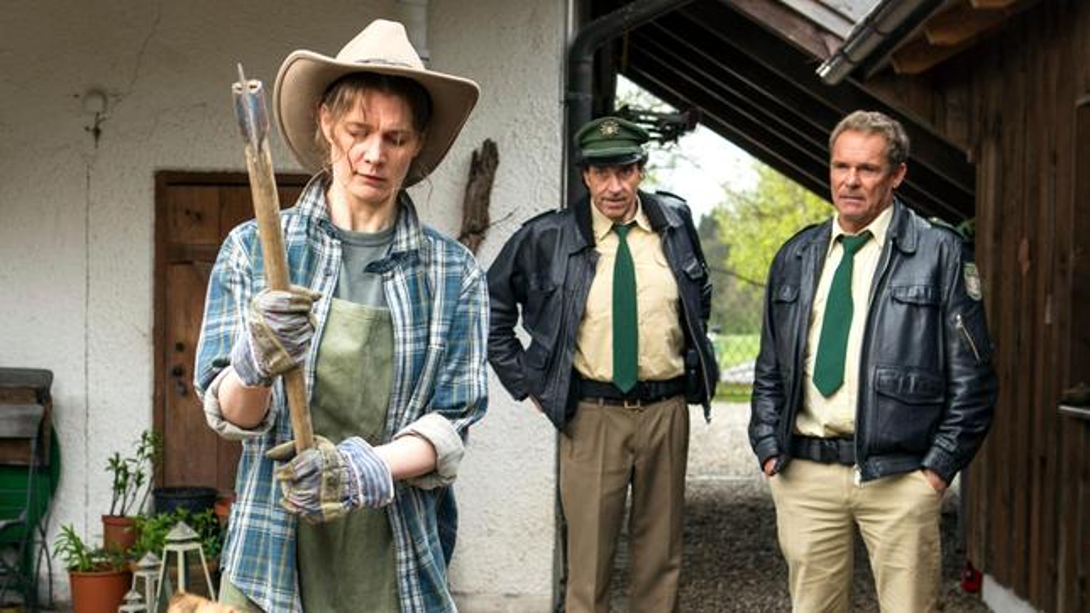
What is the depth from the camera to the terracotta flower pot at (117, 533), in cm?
689.1
